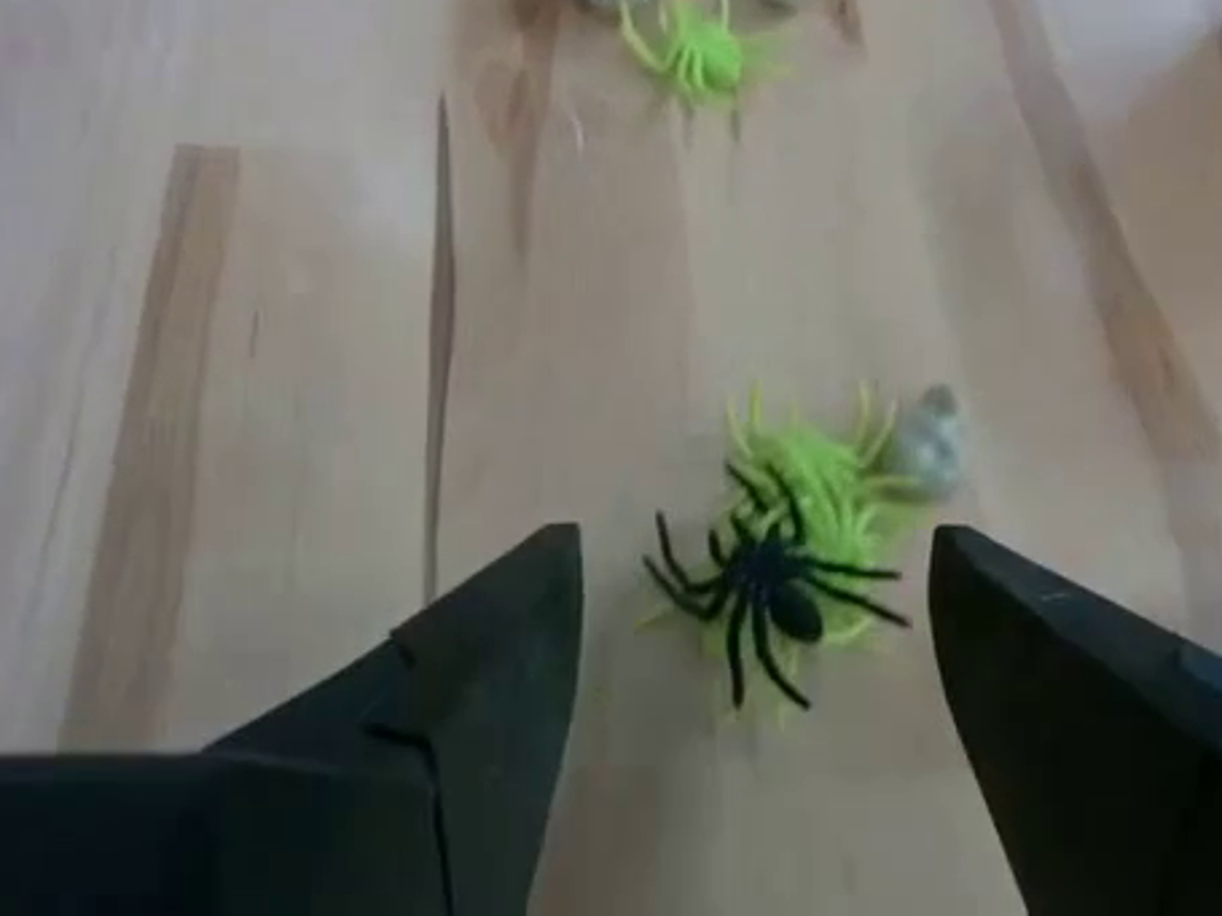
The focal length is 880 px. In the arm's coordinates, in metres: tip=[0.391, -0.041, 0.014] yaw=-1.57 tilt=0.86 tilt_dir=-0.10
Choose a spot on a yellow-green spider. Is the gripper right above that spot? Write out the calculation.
Yellow-green spider: pixel (820, 482)
Going straight down, the gripper lands at: (748, 615)
Gap right in the picture: about 0.011 m
Gap up in the picture: about 0.021 m
Picture right, in the arm's axes = (cos(yaw), sin(yaw)) = (cos(-1.57), sin(-1.57)) = (0.001, -1.000)
Picture up, in the arm's axes = (-sin(yaw), cos(yaw)) = (1.000, 0.001)
Move = gap right * picture right + gap up * picture up = 0.011 * (0.001, -1.000) + 0.021 * (1.000, 0.001) = (0.021, -0.011) m
Target = tip + move = (0.391, -0.041) + (0.021, -0.011) = (0.412, -0.052) m
Length of the move = sqrt(0.021^2 + (-0.011)^2) = 0.024 m
Lined up (within 0.02 m)? 0.024 >= 0.02, so no
